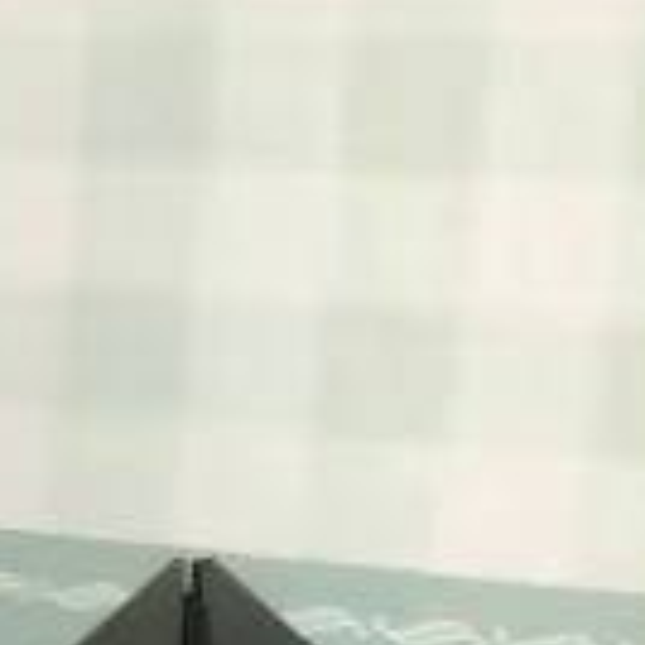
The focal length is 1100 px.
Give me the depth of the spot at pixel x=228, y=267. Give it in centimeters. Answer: Estimated at 34.4 cm.
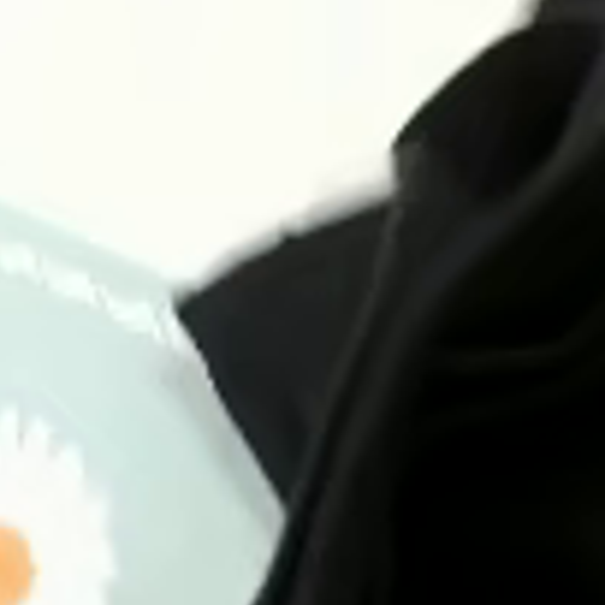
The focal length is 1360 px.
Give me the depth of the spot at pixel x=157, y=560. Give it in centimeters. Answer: Estimated at 48.8 cm.
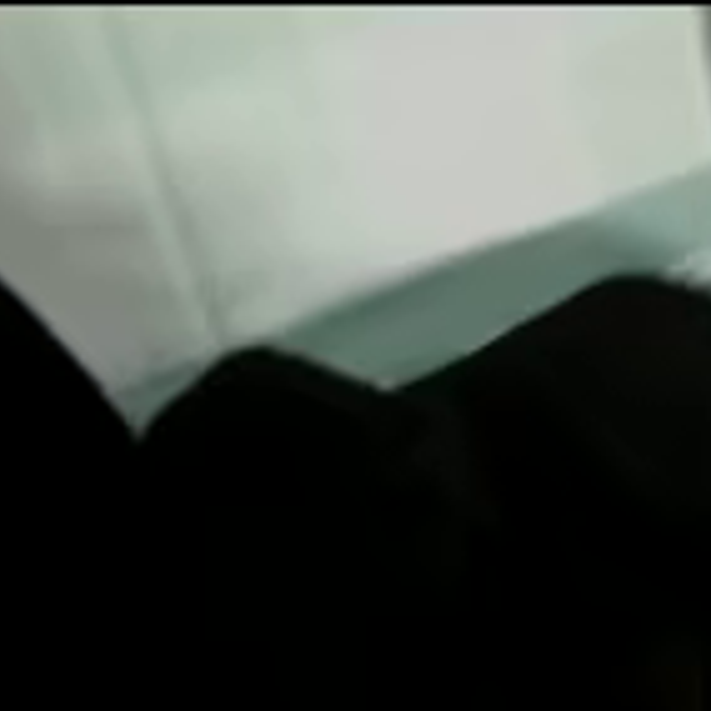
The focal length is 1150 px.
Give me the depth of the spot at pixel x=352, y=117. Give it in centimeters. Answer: Estimated at 21.1 cm.
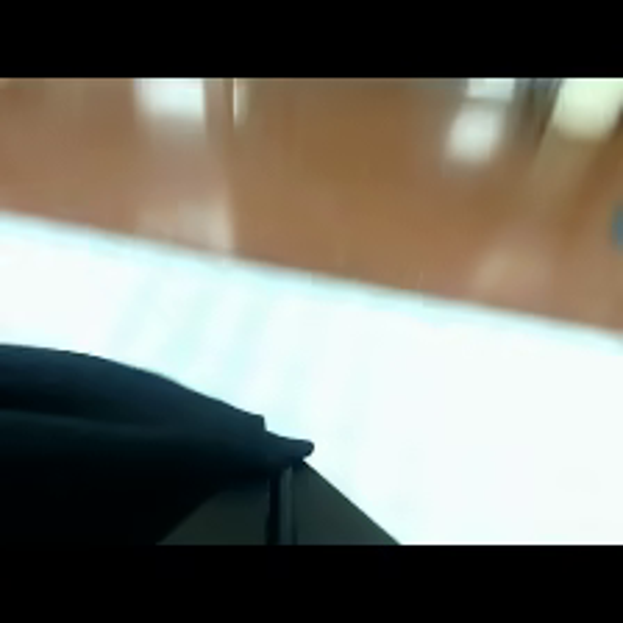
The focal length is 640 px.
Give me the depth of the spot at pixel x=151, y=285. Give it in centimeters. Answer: Estimated at 82.8 cm.
